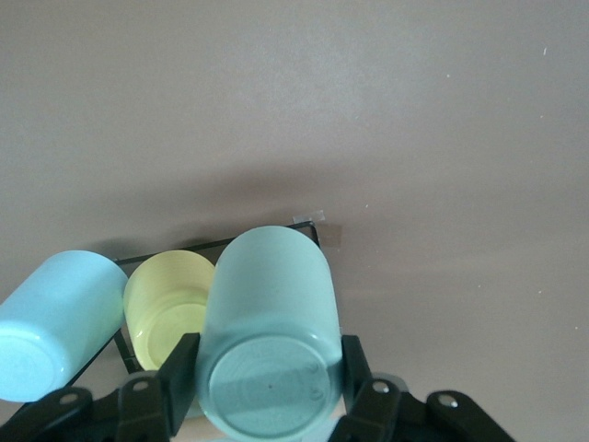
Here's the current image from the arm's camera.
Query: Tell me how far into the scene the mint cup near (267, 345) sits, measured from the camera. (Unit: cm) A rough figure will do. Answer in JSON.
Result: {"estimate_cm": 13}
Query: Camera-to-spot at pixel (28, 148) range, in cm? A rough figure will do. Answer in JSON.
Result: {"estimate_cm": 32}
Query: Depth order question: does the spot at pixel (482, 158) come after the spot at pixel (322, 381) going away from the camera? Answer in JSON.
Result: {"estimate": true}
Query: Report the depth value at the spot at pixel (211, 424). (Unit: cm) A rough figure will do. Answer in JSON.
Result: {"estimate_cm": 20}
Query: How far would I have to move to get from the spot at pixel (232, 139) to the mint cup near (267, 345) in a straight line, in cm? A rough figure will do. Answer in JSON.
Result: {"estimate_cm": 24}
